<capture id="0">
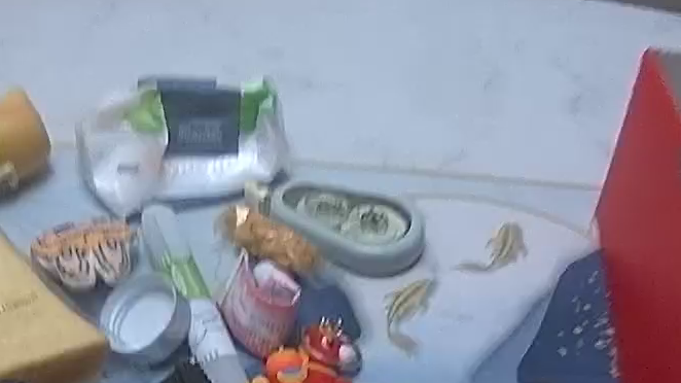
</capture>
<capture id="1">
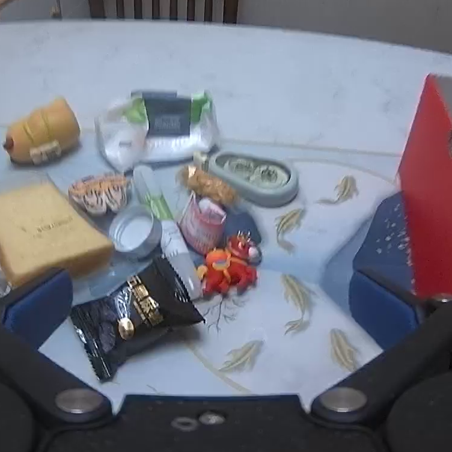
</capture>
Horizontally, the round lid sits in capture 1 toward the left.
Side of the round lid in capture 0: left.
